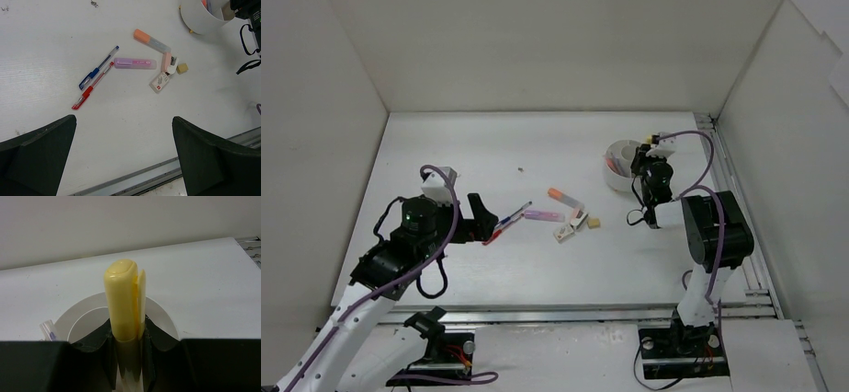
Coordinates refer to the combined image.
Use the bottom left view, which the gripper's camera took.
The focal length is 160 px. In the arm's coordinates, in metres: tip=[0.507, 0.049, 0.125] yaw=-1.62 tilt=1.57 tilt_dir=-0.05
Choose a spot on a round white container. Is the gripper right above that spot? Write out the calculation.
Round white container: at (166, 318)
Going straight down, the gripper lands at: (140, 360)
Error right in the image ~ 0.036 m
Error up in the image ~ 0.017 m
Image right, in the arm's axes = (cos(yaw), sin(yaw)) = (cos(-1.62), sin(-1.62)) = (-0.049, -0.999)
Image up, in the arm's axes = (-sin(yaw), cos(yaw)) = (0.999, -0.049)
Move = error right * image right + error up * image up = 0.036 * (-0.049, -0.999) + 0.017 * (0.999, -0.049) = (0.015, -0.037) m
Goal = tip + move = (0.507, 0.049) + (0.015, -0.037) = (0.522, 0.012) m
Length of the move = sqrt(0.015**2 + (-0.037)**2) = 0.040 m
Lined up (within 0.02 m)? 0.040 >= 0.02, so no
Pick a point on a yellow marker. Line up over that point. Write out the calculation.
Yellow marker: at (122, 298)
Going straight down, the gripper lands at: (140, 360)
Error right in the image ~ 0.004 m
Error up in the image ~ -0.029 m (measured in the arm's xy plane; from this camera angle, the point appears above the landing spot)
Image right, in the arm's axes = (cos(yaw), sin(yaw)) = (cos(-1.62), sin(-1.62)) = (-0.049, -0.999)
Image up, in the arm's axes = (-sin(yaw), cos(yaw)) = (0.999, -0.049)
Move = error right * image right + error up * image up = 0.004 * (-0.049, -0.999) + (-0.029) * (0.999, -0.049) = (-0.029, -0.003) m
Goal = tip + move = (0.507, 0.049) + (-0.029, -0.003) = (0.478, 0.046) m
Length of the move = sqrt((-0.029)**2 + (-0.003)**2) = 0.029 m
Already lined up (within 0.02 m)? 0.029 >= 0.02, so no
